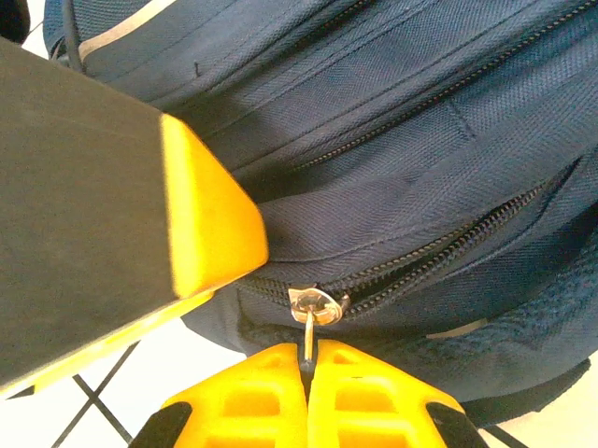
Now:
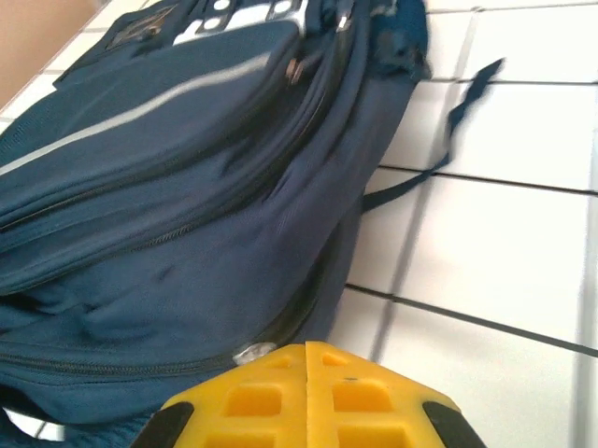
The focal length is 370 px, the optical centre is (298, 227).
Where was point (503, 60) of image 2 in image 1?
out of view
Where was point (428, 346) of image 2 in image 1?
out of view
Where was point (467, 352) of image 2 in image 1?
out of view
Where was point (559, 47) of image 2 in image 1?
out of view
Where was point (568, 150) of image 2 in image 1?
out of view
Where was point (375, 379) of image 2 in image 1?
on the gripper
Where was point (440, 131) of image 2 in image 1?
out of view
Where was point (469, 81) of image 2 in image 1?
out of view
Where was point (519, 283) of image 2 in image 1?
out of view
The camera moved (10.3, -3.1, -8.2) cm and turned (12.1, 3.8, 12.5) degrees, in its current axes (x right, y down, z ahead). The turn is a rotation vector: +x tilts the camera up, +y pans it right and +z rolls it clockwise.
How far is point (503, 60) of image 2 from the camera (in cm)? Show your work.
In image 1: out of view, so can't triangulate
Depth ≈ 30.6 cm
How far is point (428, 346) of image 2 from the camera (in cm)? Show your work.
In image 1: out of view, so can't triangulate
Depth ≈ 20.9 cm
